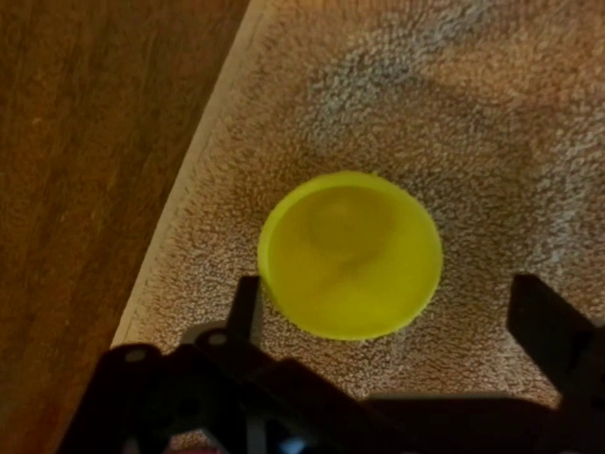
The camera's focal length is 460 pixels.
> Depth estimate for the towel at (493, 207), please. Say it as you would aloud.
eighteen centimetres
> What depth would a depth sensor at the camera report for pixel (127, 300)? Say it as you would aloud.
twenty-one centimetres
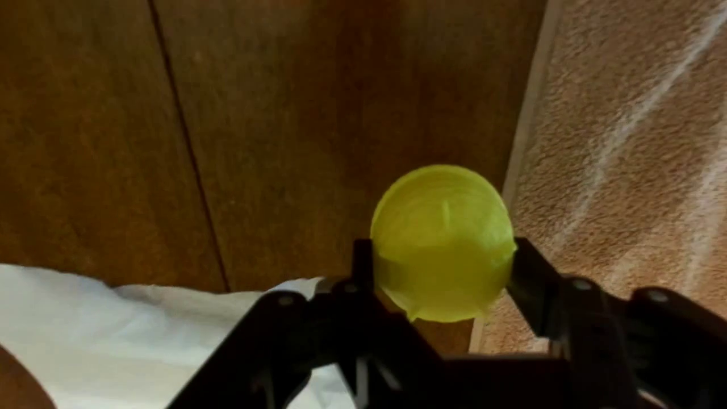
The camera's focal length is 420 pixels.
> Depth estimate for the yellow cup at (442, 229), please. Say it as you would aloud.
fourteen centimetres
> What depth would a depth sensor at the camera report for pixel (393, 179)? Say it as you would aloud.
twenty centimetres
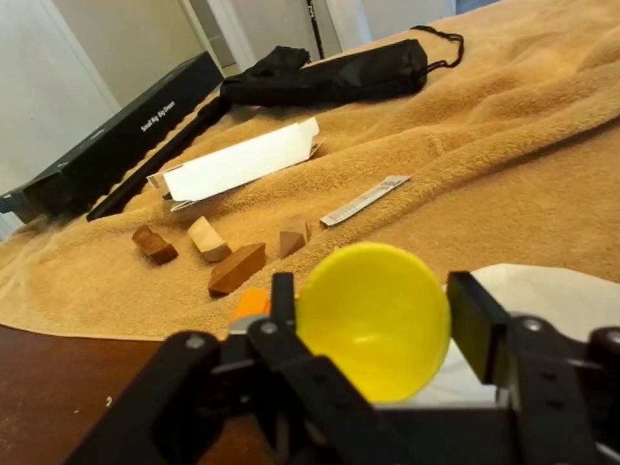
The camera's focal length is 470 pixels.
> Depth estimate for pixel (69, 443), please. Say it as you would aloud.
thirty-five centimetres
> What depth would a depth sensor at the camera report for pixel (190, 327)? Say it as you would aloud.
forty centimetres
